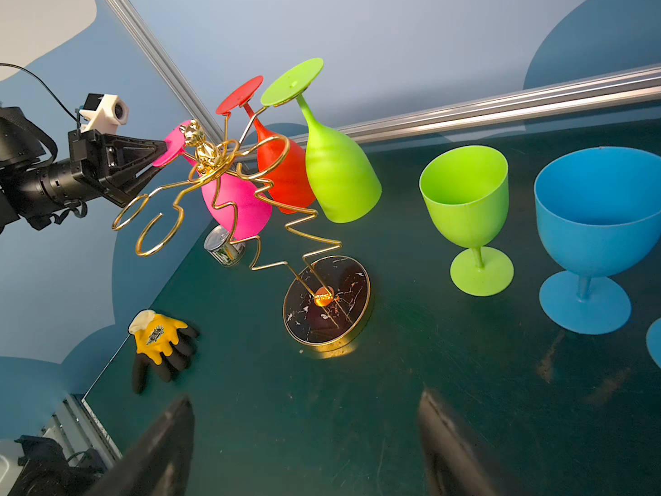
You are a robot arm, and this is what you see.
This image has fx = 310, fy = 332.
* **lens-to-surface at (467, 137) distance:** 57.7 cm.
* **Euclidean distance the surface at (380, 123) to the surface at (282, 293):** 37.7 cm.
* **depth at the surface at (157, 343):** 60.5 cm.
* **camera range to the surface at (263, 313):** 56.5 cm.
* **depth reading for the surface at (282, 293):** 57.3 cm.
